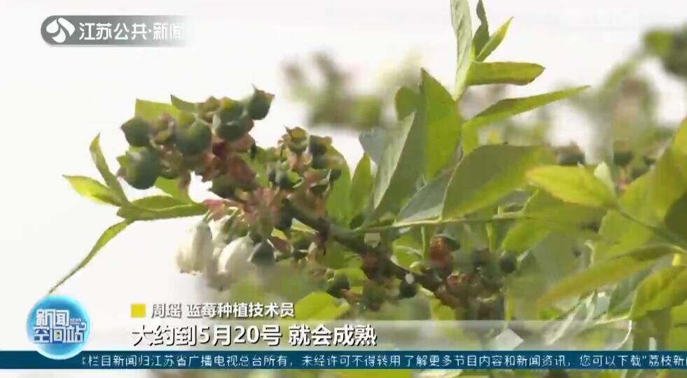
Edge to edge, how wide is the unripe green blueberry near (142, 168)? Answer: approximately 0.010 m
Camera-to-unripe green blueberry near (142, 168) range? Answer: approximately 0.303 m
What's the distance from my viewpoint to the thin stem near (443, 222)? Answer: approximately 0.305 m
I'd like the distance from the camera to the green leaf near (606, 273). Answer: approximately 0.285 m
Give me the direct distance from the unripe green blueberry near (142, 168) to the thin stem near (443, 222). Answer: approximately 0.077 m
